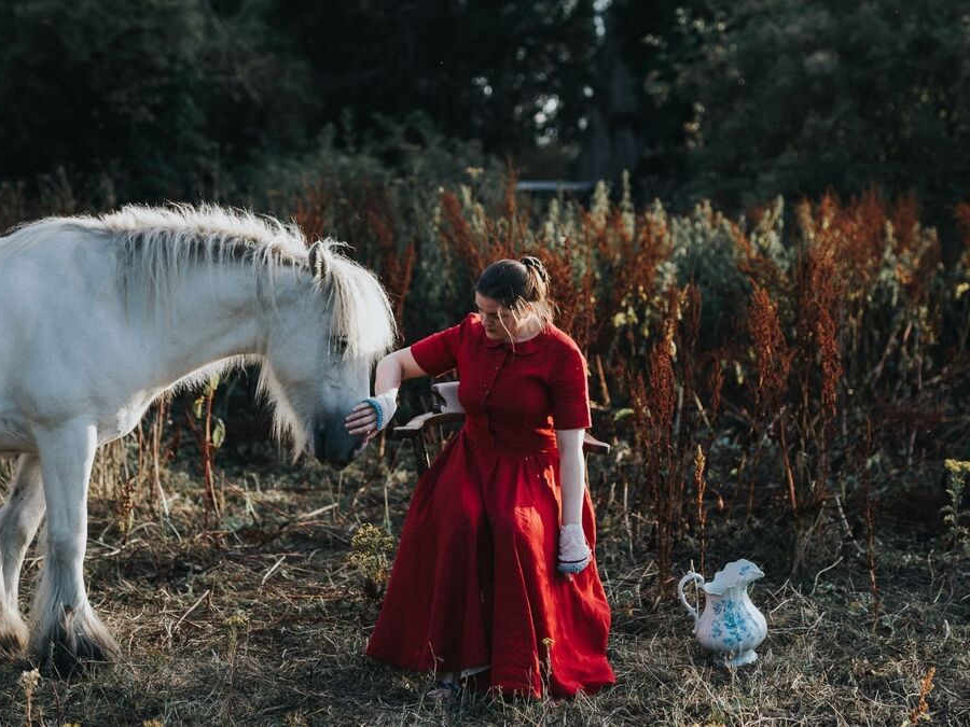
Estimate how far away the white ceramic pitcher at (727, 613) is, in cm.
361.1
